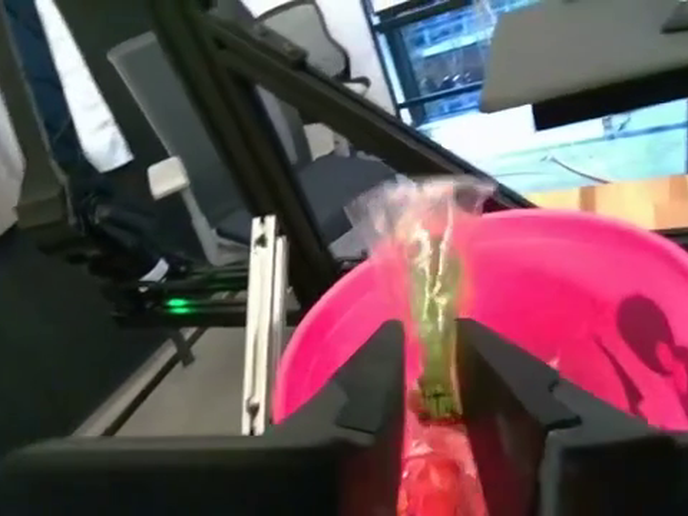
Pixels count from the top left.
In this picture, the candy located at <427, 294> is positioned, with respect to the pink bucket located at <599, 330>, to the left.
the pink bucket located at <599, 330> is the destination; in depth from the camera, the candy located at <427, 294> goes farther
